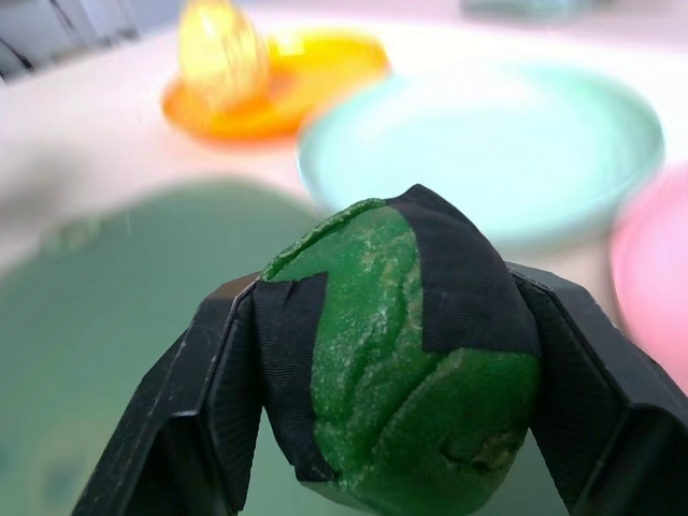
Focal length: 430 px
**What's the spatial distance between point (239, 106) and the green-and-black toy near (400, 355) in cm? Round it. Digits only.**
33

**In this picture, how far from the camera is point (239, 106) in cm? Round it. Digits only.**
35

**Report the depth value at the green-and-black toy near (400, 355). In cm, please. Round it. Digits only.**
6

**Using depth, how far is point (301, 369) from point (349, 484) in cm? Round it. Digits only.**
2

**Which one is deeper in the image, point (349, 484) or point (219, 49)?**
point (219, 49)

